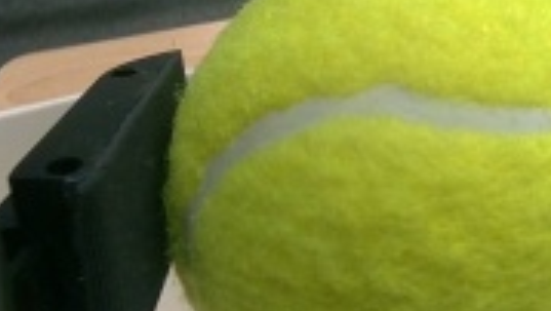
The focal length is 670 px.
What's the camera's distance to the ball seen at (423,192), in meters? 0.071 m or so.
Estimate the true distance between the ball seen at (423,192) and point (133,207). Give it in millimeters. Around 39 mm, point to point.
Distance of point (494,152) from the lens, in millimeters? Roughly 70 mm from the viewpoint.
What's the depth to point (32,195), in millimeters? Looks like 80 mm.
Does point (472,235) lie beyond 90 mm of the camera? no
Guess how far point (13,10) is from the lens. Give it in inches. 58.2 in or so.
